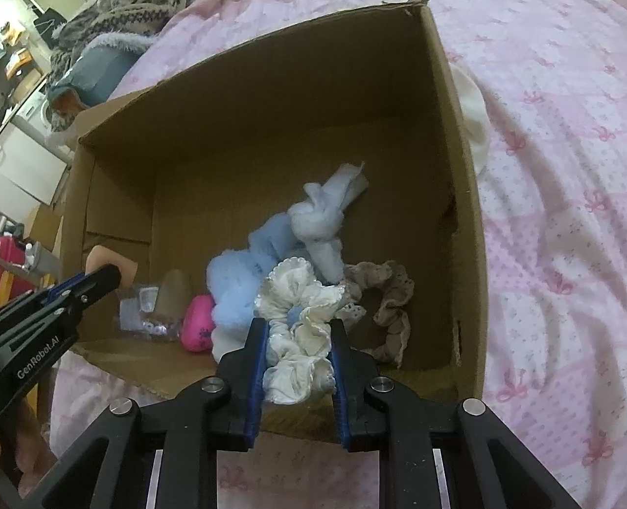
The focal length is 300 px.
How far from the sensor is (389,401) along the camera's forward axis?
0.235ft

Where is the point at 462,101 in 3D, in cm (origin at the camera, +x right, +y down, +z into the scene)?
(13.2, -13.3, 21.7)

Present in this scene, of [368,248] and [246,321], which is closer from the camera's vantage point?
[246,321]

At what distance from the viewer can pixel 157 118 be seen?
0.611 ft

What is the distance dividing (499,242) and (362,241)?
0.108m

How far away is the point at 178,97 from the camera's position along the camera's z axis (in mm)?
165

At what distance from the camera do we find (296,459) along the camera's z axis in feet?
0.553

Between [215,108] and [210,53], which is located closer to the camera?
[215,108]

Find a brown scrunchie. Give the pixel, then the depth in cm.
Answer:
(387, 302), 17.4 cm

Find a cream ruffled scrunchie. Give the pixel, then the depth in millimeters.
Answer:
(297,310), 128 millimeters

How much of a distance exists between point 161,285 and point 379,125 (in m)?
0.226

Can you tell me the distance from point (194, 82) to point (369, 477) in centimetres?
26.8

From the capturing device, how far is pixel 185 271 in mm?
256

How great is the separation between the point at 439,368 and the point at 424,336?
2.3 cm

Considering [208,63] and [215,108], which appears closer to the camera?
[208,63]

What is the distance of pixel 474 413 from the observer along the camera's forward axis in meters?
0.064

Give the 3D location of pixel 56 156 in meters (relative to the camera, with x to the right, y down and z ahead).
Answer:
(-2.329, -0.900, 1.881)

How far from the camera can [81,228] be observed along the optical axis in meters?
0.203

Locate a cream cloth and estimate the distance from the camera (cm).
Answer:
(474, 119), 21.2 cm

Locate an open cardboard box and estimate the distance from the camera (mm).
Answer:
[459, 188], 102 mm

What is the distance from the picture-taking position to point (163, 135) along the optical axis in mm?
213
